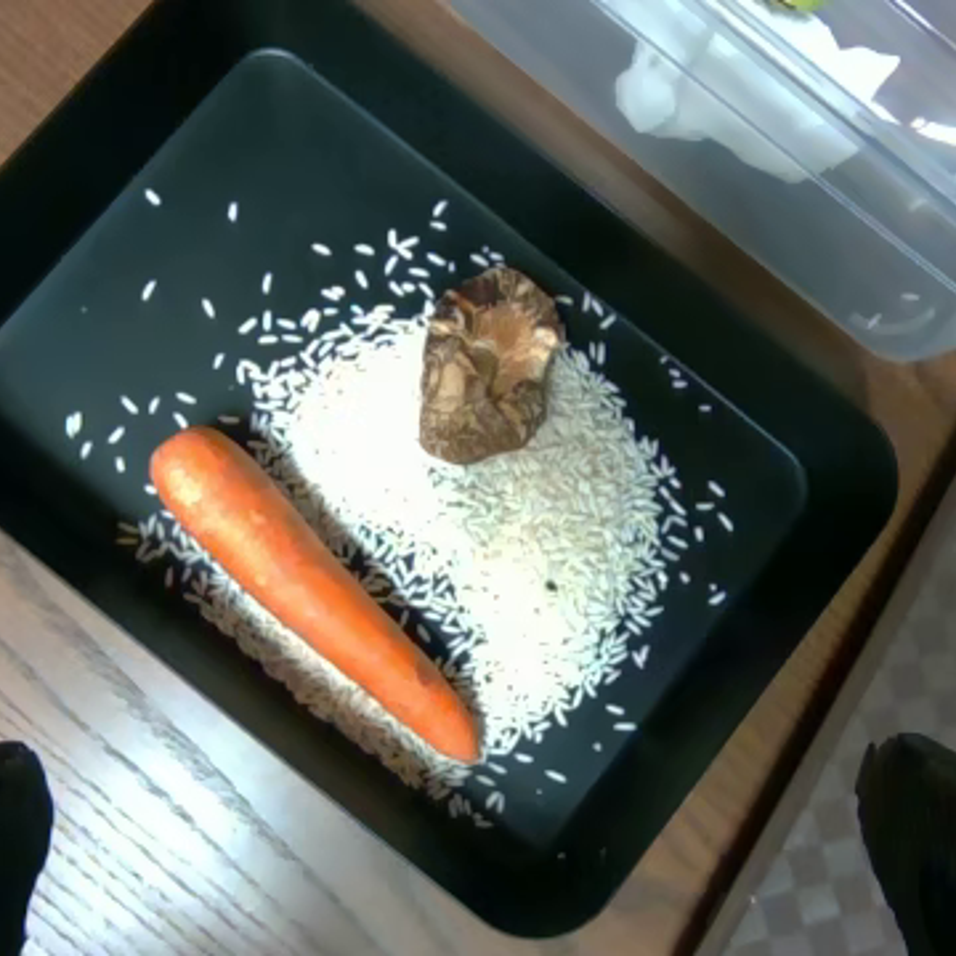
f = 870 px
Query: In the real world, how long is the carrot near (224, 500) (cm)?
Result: 13.5 cm
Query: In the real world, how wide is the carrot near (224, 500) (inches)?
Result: 0.9 in
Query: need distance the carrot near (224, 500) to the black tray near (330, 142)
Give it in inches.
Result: 5.2 in
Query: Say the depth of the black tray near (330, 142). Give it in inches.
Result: 11.7 in
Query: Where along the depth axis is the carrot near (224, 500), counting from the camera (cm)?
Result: 25.3 cm
